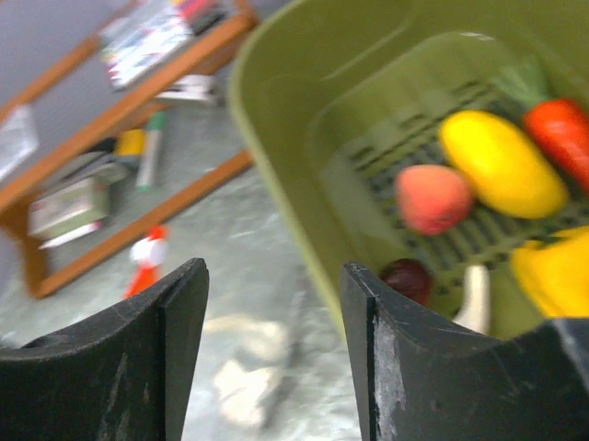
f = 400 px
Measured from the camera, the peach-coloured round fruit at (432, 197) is 35.0 cm away.
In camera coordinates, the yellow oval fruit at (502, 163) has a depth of 34.2 cm.
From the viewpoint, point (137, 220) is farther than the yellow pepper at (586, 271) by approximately 26.5 cm.
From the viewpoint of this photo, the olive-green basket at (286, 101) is 42.0 cm away.
